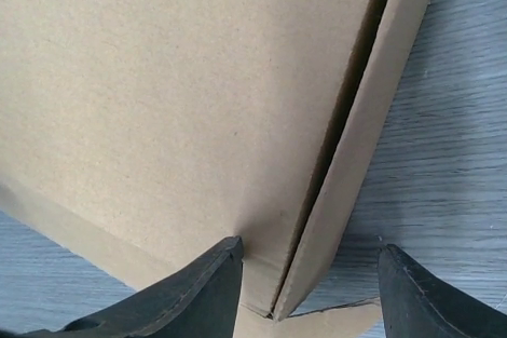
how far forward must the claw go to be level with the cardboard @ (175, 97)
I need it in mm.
Still 37 mm.
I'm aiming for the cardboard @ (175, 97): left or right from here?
For the cardboard @ (175, 97), it's left.
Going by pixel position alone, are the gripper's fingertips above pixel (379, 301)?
Yes.
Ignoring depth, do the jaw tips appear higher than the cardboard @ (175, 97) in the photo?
No.
